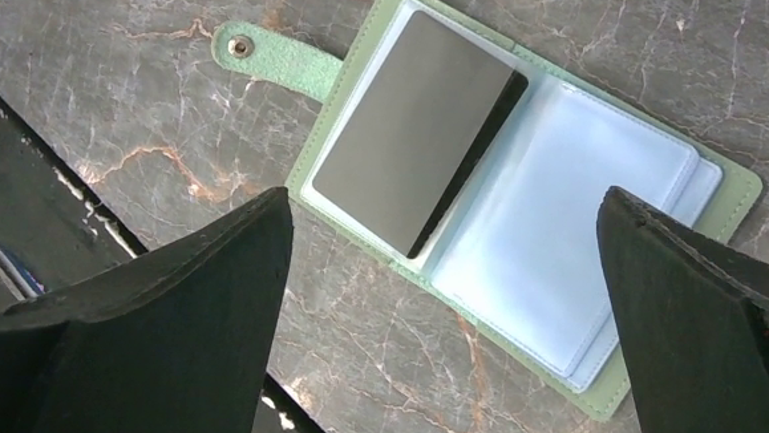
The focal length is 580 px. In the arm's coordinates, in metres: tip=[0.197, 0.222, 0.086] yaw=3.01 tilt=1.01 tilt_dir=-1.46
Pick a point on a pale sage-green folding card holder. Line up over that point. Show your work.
Pale sage-green folding card holder: at (554, 225)
Spot straight below the gripper: (513, 191)
Offset right in the image ≈ 0.016 m
Offset up in the image ≈ -0.012 m
Image right, in the arm's axes = (cos(yaw), sin(yaw)) = (cos(3.01), sin(3.01)) = (-0.991, 0.131)
Image up, in the arm's axes = (-sin(yaw), cos(yaw)) = (-0.131, -0.991)
Move = offset right × image right + offset up × image up = 0.016 × (-0.991, 0.131) + (-0.012) × (-0.131, -0.991) = (-0.014, 0.014) m
New position = tip + move = (0.197, 0.222) + (-0.014, 0.014) = (0.183, 0.236) m
Length of the move = √((-0.014)² + 0.014²) = 0.01980 m
Lined up before the move (within 0.02 m)? 0.01980 < 0.02, so yes
